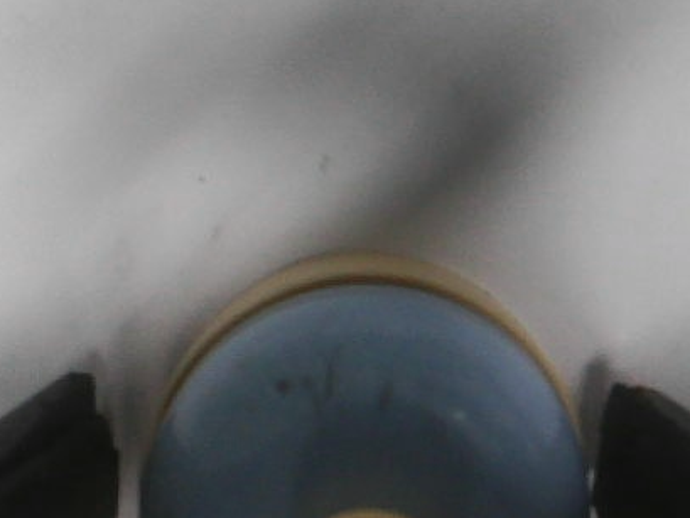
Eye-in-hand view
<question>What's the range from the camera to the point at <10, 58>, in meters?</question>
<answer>0.123 m.</answer>
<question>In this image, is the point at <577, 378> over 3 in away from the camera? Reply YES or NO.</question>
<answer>YES.</answer>
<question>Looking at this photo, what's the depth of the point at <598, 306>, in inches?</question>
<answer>5.0 in.</answer>
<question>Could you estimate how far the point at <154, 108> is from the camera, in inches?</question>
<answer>4.9 in.</answer>
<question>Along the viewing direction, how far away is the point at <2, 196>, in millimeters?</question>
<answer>125 mm.</answer>
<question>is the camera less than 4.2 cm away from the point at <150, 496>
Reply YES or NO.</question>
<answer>NO.</answer>
